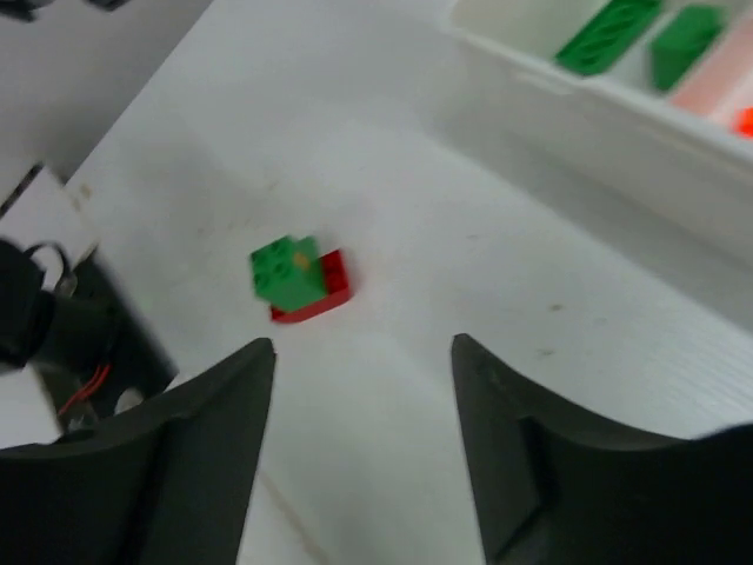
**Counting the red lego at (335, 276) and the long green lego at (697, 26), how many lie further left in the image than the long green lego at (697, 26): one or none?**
one

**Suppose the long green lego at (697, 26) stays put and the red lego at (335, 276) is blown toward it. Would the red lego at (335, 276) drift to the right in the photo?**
yes

